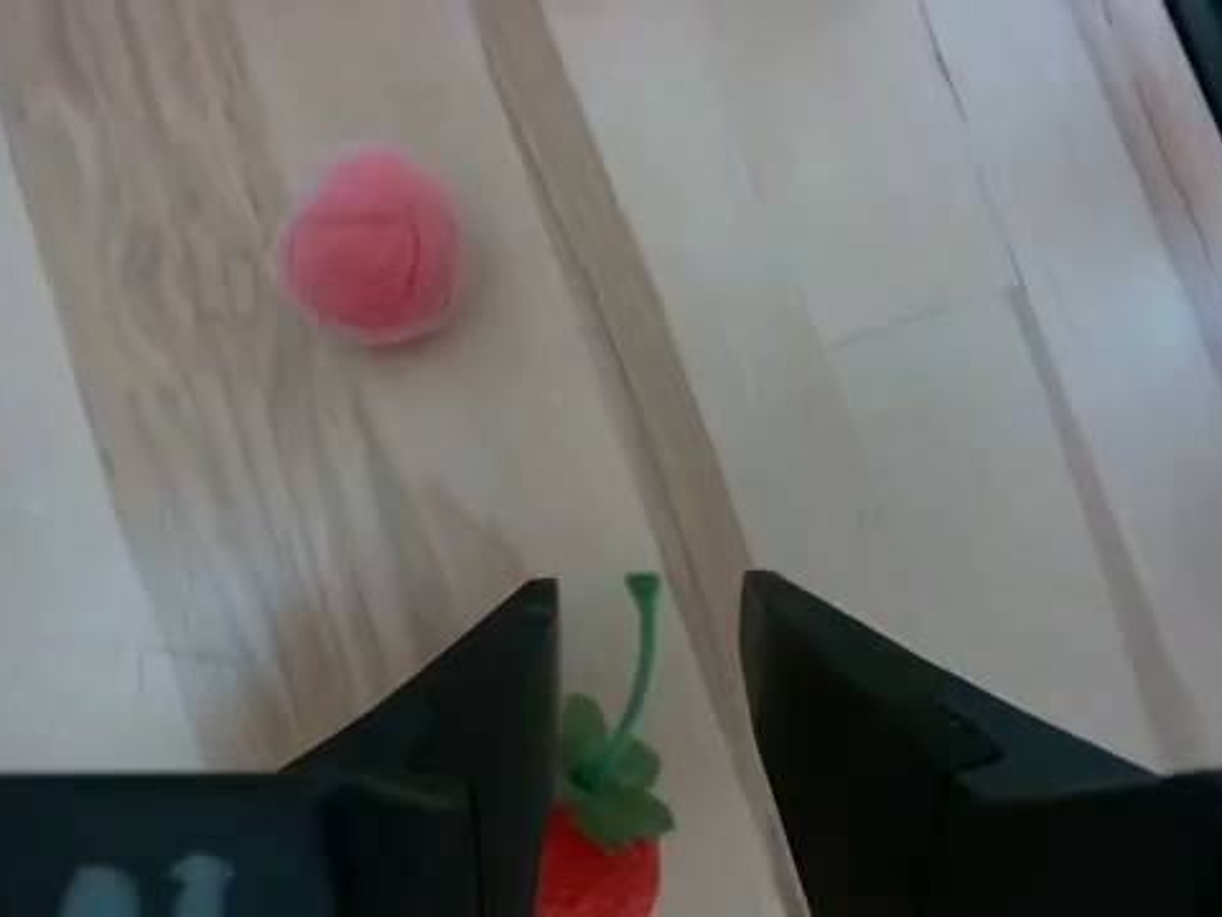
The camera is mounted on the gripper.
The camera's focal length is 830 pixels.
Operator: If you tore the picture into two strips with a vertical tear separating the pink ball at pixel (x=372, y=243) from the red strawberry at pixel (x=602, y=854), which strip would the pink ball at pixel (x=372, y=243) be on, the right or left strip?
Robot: left
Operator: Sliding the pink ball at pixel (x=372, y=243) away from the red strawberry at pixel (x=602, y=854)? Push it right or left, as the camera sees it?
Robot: left
